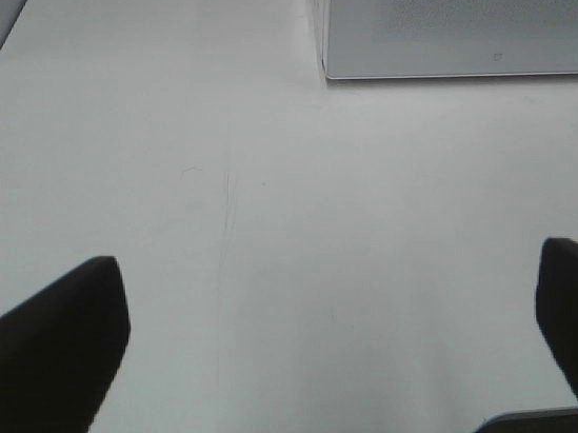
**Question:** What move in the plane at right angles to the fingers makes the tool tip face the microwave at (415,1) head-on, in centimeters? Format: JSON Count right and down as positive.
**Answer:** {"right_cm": 8, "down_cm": -4}

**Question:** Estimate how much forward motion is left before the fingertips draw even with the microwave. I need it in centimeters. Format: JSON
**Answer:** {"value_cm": 38}

